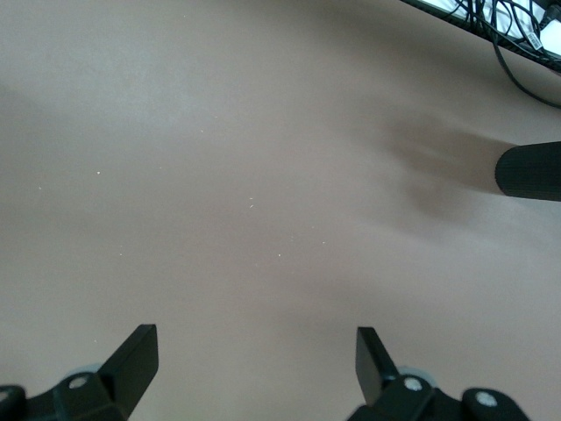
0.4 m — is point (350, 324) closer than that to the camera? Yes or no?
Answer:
No.
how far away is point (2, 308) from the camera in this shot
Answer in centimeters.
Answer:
Roughly 60.3 cm.
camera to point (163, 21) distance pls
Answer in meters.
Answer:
Roughly 0.563 m.
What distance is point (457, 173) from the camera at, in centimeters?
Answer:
Roughly 62.9 cm.
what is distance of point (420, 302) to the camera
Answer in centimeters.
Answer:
Roughly 65.6 cm.
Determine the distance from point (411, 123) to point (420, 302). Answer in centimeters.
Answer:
Roughly 34.0 cm.
